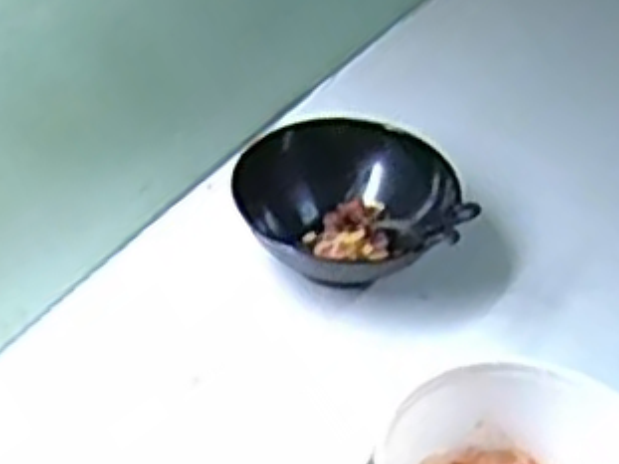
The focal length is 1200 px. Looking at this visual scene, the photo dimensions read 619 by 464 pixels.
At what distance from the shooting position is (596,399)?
2.347ft

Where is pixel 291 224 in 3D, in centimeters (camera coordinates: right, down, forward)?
(-1.4, -0.6, 89.9)

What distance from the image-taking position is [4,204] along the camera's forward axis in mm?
796

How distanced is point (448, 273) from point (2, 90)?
1.191 ft

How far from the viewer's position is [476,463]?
0.763 meters

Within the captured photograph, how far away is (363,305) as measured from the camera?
917mm

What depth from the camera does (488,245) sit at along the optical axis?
3.027 feet

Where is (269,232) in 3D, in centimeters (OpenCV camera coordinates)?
(-3.0, 0.0, 87.9)

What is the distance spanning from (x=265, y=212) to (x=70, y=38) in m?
0.193

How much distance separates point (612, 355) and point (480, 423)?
0.468 ft

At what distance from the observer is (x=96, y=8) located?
0.796m

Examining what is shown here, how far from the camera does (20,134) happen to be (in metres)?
0.781

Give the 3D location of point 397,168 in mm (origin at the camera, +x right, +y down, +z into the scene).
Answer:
(66, -48, 916)

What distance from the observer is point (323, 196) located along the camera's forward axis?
92.0 cm

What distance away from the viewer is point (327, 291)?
91.6cm
